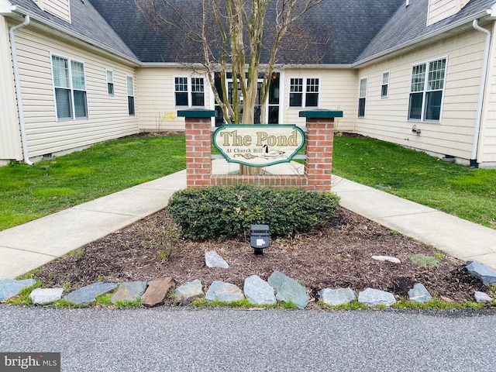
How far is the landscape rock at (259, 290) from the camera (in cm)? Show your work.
Edges: (243, 290), (274, 290)
Actual size ≈ 24.4 cm
Size in pixels = 274 − 243 = 31 px
Focal length ≈ 360 px
Distance = focal length × actual size ÷ size in pixels = 360 × 24.4 ÷ 31 = 283.4 cm
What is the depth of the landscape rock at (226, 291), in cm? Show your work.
Edges: (206, 293), (243, 298)
Actual size ≈ 30.2 cm
Size in pixels = √((243 − 206)² + (298 − 293)²) = 37 px
Distance = focal length × actual size ÷ size in pixels = 360 × 30.2 ÷ 37 = 293.8 cm
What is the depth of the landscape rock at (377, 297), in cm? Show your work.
Edges: (358, 294), (396, 301)
Actual size ≈ 29.8 cm
Size in pixels = √((396 − 358)² + (301 − 294)²) = 39 px
Distance = focal length × actual size ÷ size in pixels = 360 × 29.8 ÷ 39 = 275.1 cm
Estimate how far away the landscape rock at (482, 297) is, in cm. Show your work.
Edges: (474, 297), (491, 298)
Actual size ≈ 13.7 cm
Size in pixels = √((491 − 474)² + (298 − 297)²) = 17 px
Distance = focal length × actual size ÷ size in pixels = 360 × 13.7 ÷ 17 = 290.1 cm
